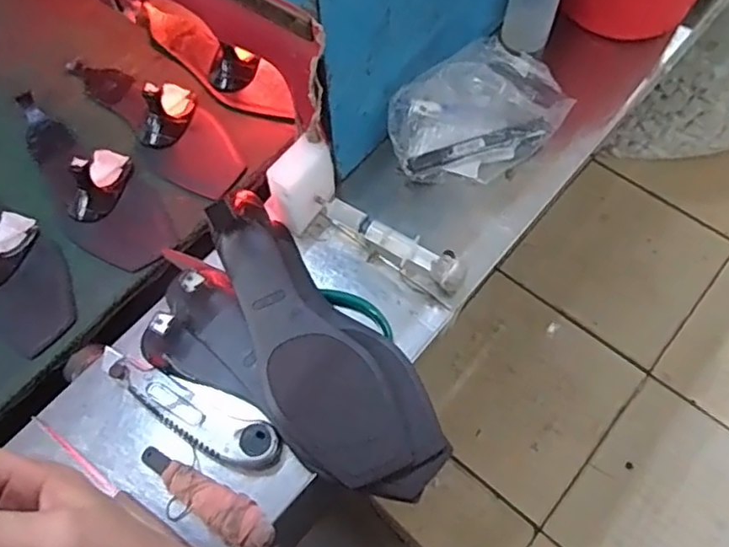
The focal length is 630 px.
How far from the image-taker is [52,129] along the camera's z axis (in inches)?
25.01

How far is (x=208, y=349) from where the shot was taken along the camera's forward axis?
1.631ft

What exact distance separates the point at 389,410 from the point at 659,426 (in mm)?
1049

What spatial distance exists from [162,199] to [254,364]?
0.22 meters

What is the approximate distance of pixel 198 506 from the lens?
0.44 meters

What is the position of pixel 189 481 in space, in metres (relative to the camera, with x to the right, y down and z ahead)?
(-0.127, 0.150, 0.447)

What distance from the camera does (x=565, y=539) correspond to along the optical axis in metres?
1.21

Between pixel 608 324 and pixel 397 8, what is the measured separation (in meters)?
1.12

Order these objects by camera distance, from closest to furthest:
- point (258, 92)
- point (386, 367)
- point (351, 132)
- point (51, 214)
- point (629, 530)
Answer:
1. point (386, 367)
2. point (351, 132)
3. point (51, 214)
4. point (258, 92)
5. point (629, 530)

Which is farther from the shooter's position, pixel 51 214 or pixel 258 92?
pixel 258 92

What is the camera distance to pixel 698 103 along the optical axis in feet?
4.71

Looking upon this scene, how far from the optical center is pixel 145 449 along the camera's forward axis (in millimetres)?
473

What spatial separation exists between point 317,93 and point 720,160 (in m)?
1.45

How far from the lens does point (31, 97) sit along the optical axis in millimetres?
644

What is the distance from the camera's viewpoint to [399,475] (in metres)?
0.45

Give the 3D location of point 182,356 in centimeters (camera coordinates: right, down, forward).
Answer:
(-14.7, 6.6, 49.8)

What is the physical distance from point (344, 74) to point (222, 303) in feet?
0.67

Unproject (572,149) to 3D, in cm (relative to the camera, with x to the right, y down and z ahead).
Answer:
(19.1, -11.4, 58.6)

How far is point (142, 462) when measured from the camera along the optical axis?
47.0cm

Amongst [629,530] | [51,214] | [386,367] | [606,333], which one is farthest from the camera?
[606,333]

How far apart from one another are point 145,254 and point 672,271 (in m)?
1.28

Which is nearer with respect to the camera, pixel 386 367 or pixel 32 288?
pixel 386 367

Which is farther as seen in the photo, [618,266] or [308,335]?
[618,266]
